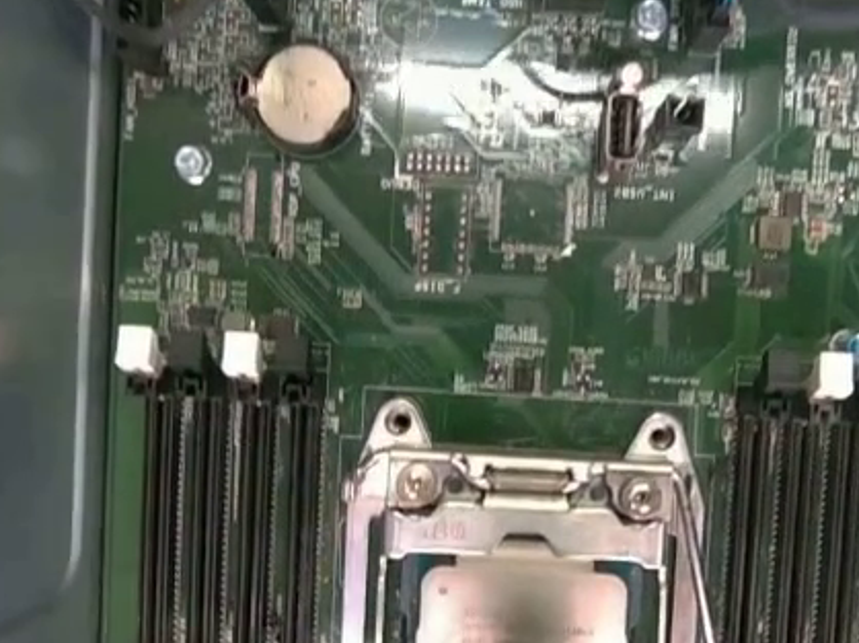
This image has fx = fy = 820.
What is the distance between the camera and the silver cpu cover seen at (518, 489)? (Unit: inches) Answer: ~6.6 inches.
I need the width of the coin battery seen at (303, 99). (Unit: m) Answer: ~0.022 meters.
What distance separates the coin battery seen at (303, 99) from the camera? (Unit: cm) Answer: ~16.5 centimeters.
